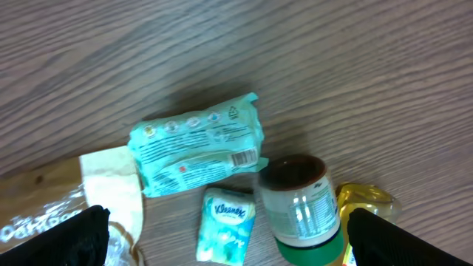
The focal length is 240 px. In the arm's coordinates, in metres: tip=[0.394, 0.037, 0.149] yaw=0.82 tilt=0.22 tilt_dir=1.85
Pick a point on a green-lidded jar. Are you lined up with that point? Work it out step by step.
Green-lidded jar: pixel (298, 195)
Where the gripper would land: (219, 136)
Offset right in the image ≈ 0.062 m
Offset up in the image ≈ -0.040 m
Image right, in the arm's axes = (cos(yaw), sin(yaw)) = (cos(0.82), sin(0.82)) = (0.682, 0.731)
Image up, in the arm's axes = (-sin(yaw), cos(yaw)) = (-0.731, 0.682)
Move = offset right × image right + offset up × image up = 0.062 × (0.682, 0.731) + (-0.040) × (-0.731, 0.682) = (0.072, 0.018) m
Goal = tip + move = (0.394, 0.037) + (0.072, 0.018) = (0.466, 0.055) m
Length of the move = √(0.072² + 0.018²) = 0.074 m
Lined up (within 0.02 m)? 0.074 ≥ 0.02, so no
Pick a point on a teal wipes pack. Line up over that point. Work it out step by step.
Teal wipes pack: pixel (196, 147)
Where the gripper would land: (219, 136)
Offset right in the image ≈ -0.021 m
Offset up in the image ≈ -0.010 m
Image right, in the arm's axes = (cos(yaw), sin(yaw)) = (cos(0.82), sin(0.82)) = (0.682, 0.731)
Image up, in the arm's axes = (-sin(yaw), cos(yaw)) = (-0.731, 0.682)
Move = offset right × image right + offset up × image up = -0.021 × (0.682, 0.731) + (-0.010) × (-0.731, 0.682) = (-0.007, -0.022) m
Goal = tip + move = (0.394, 0.037) + (-0.007, -0.022) = (0.387, 0.015) m
Length of the move = √((-0.007)² + (-0.022)²) = 0.023 m
Lined up before moving (within 0.02 m)? 0.023 ≥ 0.02, so no
